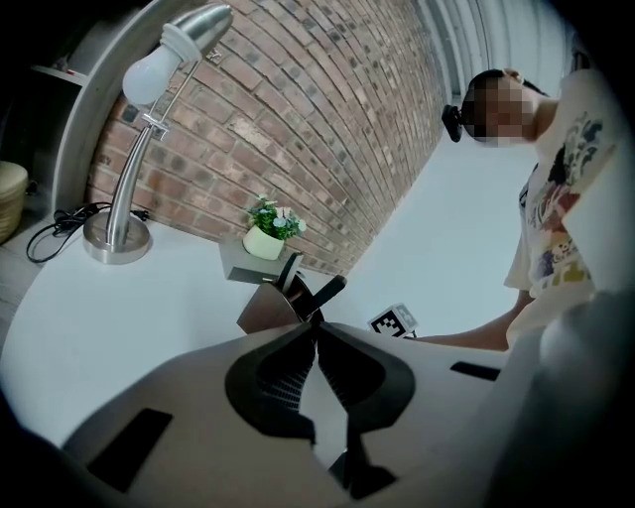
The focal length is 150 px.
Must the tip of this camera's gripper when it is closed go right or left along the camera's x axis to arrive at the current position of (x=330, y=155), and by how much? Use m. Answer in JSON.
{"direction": "right", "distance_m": 0.048}

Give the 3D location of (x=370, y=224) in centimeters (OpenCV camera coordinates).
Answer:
(36.0, -18.3, 95.1)

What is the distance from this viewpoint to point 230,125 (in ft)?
0.958

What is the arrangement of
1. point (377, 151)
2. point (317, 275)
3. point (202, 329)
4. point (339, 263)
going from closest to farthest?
point (202, 329) → point (377, 151) → point (317, 275) → point (339, 263)

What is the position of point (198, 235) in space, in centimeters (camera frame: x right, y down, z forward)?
(-37.2, -5.3, 40.4)

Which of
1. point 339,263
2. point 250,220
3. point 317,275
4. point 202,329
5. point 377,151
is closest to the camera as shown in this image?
point 202,329

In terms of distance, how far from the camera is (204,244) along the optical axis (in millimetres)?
397

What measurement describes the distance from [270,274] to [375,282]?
2.731ft

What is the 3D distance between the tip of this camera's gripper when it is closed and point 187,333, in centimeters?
23.1

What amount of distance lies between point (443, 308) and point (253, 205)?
3.703ft

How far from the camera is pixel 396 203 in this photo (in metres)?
1.004

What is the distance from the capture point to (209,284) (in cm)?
29.6

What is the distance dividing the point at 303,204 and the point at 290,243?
178mm

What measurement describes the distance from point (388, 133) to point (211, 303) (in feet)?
3.150

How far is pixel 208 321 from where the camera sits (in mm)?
220

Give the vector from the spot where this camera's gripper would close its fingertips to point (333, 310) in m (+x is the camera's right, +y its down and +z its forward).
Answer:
(0.067, 0.192, 0.498)

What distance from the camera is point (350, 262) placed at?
42.61 inches

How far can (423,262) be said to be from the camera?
2.829 ft

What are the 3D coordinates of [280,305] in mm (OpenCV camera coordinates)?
(-59, 87, 235)

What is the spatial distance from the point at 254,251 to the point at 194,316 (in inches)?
10.20

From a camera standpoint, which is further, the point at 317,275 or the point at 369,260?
the point at 369,260

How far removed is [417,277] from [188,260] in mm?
1132

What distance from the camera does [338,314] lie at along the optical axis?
59.8 centimetres

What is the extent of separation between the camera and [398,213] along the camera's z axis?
1.029 metres

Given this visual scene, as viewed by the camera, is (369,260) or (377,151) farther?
(369,260)

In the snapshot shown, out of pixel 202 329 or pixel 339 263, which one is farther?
pixel 339 263

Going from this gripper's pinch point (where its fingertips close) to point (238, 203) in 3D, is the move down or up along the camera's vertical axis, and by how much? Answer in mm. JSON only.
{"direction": "up", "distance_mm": 207}
